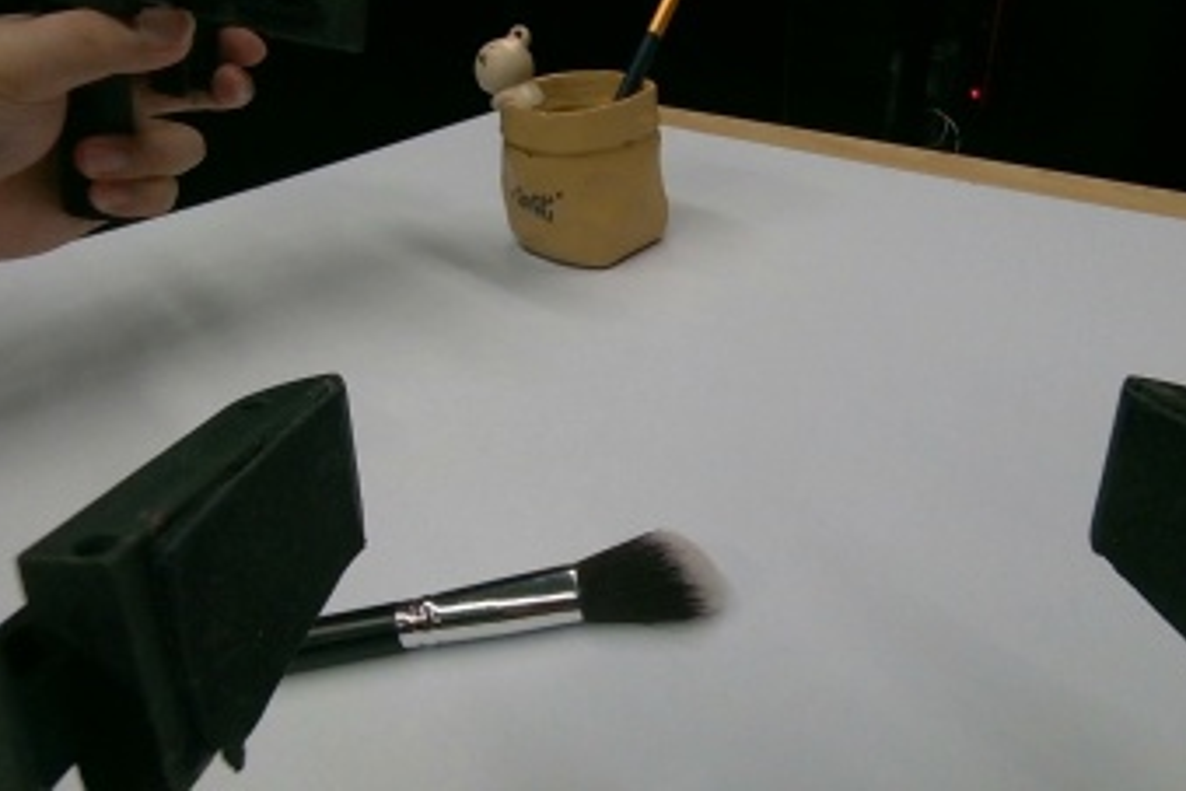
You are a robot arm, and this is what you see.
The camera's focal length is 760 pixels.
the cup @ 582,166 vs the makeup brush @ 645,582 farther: The cup.
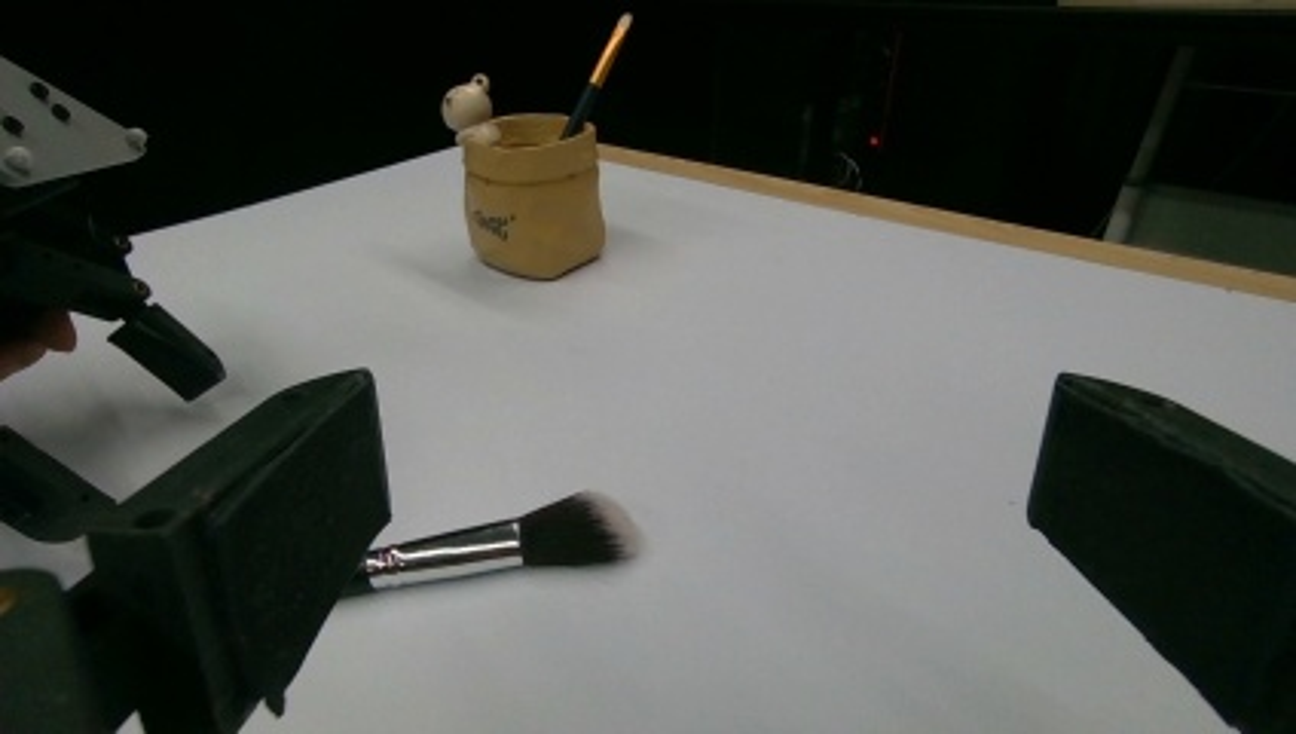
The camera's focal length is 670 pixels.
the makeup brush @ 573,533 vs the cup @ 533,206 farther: The cup.
